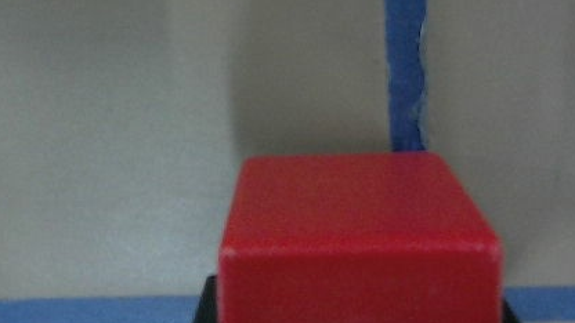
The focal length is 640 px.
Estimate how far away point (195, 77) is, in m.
0.159
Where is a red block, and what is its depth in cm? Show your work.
Pixel: (358, 289)
Endpoints: (219, 279), (499, 279)
Span in pixels = 499 - 219 = 280 px
Physical span ≈ 4.9 cm
Distance from the camera = focal length × physical span / span in pixels = 640 × 4.9 / 280 = 11.2 cm
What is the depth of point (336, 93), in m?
0.157
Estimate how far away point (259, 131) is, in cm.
16.1
